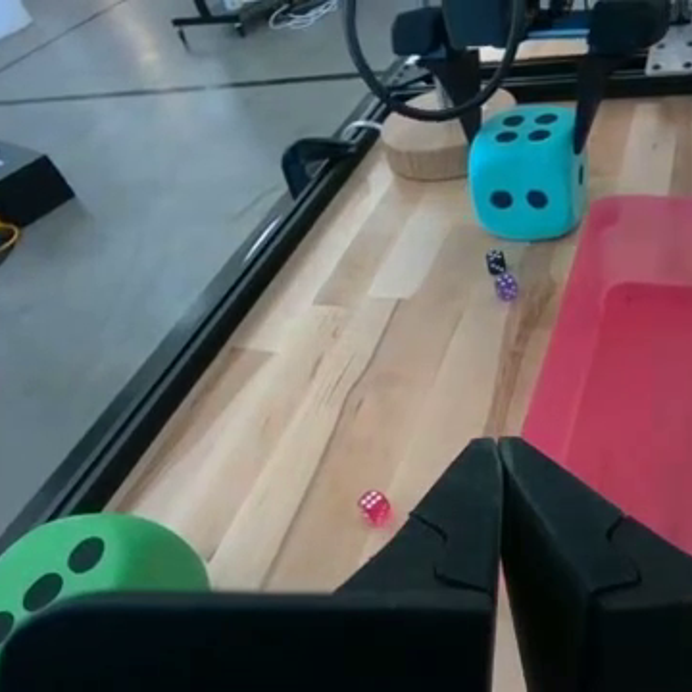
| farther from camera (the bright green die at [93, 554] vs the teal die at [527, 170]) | the teal die |
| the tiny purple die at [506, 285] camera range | 46 cm |
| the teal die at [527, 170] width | 9 cm |
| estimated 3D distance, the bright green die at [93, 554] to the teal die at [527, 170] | 37 cm |
